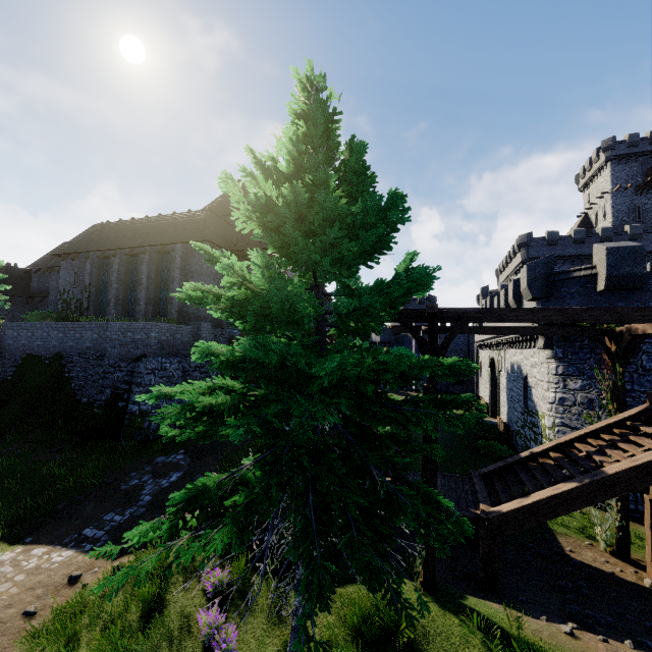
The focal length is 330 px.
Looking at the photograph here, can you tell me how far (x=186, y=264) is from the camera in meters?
23.2

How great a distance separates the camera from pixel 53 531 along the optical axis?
10.6 metres

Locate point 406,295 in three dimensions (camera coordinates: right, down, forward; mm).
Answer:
(1251, -464, 5035)

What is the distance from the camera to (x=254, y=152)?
5.62 meters

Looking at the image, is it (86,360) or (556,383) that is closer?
(556,383)

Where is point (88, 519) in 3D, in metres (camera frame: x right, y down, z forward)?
(-8.02, 6.51, 10.99)

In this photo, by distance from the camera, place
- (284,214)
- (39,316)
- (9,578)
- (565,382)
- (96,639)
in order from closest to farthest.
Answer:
(284,214) → (96,639) → (9,578) → (565,382) → (39,316)

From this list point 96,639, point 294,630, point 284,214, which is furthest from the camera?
point 96,639

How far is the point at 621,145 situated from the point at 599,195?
6905 millimetres

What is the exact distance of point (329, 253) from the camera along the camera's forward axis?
15.5 ft

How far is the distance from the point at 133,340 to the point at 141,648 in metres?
14.7

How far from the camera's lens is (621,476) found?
7.57 m

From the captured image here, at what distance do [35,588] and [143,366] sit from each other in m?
10.2

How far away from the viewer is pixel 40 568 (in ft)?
29.4

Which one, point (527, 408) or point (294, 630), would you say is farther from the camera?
point (527, 408)

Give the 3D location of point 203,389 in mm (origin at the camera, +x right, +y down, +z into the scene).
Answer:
(-1817, 942, 4824)

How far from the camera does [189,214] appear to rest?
25.2 meters

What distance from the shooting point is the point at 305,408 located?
382cm

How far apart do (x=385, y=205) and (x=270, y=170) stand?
2056 mm

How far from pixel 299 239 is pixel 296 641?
4.45 m

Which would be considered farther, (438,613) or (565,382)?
(565,382)

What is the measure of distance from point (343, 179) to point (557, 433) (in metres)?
17.4

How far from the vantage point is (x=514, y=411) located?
79.8 feet
